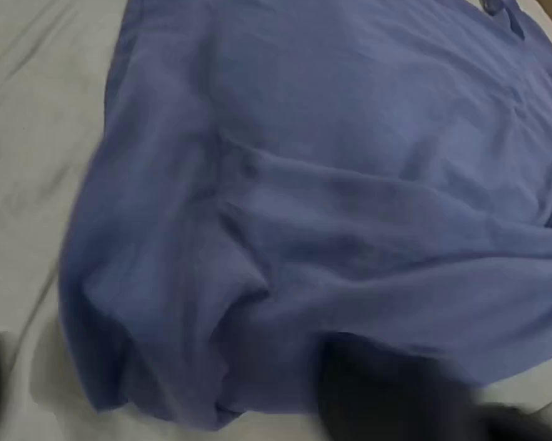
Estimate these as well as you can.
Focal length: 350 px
The range from the camera to pixel (454, 272) is 21.5 cm.
The camera sees pixel (200, 23) at a depth of 19.0 cm.
Pixel (436, 277) and pixel (341, 117) are 11.2 cm apart.
Pixel (165, 6) sits 18.6 cm from the camera.
Between pixel (200, 23) and pixel (425, 25), the distance is 22.3 cm.
Between pixel (425, 25) and pixel (341, 117), the lens is nearest to pixel (341, 117).
The estimated depth of pixel (268, 53) from the camera is 20.1 cm.
